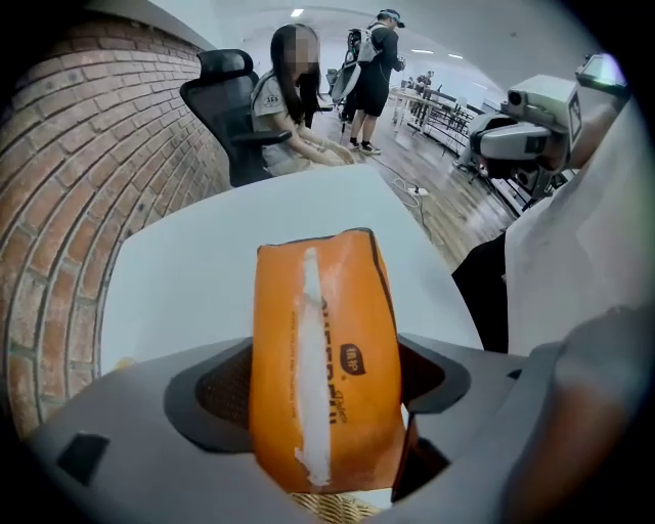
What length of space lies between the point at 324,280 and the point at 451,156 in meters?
3.97

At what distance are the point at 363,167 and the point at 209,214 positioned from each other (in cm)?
29.6

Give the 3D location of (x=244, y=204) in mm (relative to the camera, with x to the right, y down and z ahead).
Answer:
(-130, -93, 220)

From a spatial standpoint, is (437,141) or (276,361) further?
(437,141)

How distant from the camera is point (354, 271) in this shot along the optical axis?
8.9 cm

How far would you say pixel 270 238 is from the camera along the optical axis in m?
0.19

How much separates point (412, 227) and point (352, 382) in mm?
210

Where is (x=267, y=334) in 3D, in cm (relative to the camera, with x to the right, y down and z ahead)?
(-3.0, 3.6, 7.2)

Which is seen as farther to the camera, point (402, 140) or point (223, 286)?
point (402, 140)

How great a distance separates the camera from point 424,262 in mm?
175

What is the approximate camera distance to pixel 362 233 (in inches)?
4.14

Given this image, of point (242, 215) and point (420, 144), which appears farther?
point (420, 144)

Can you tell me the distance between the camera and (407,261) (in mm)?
176

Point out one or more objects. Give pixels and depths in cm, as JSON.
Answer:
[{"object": "bare tabletop", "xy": [195, 265], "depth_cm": 17.1}, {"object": "packet", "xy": [321, 338], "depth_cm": 6.6}]

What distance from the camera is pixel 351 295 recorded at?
0.265 feet

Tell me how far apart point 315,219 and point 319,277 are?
137 millimetres

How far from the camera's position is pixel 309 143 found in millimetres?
665

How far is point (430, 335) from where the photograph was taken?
0.441ft
